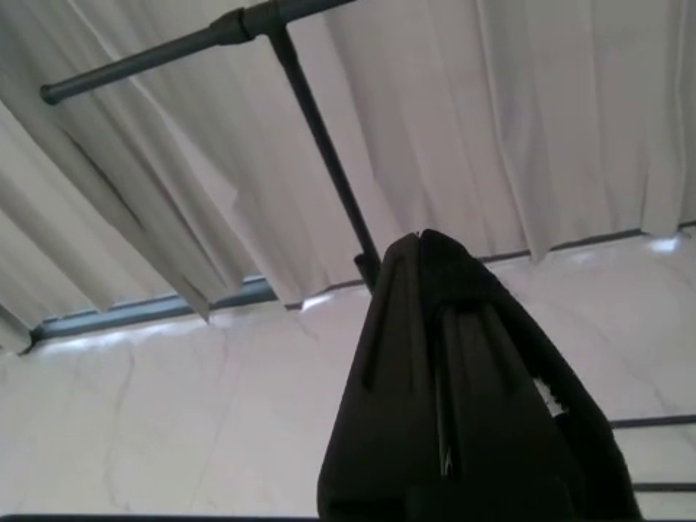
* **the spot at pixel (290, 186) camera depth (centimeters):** 163
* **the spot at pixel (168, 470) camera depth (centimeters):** 154
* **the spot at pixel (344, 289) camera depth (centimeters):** 185
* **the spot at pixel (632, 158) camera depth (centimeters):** 139
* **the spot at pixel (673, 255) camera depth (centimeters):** 142
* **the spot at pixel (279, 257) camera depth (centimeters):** 178
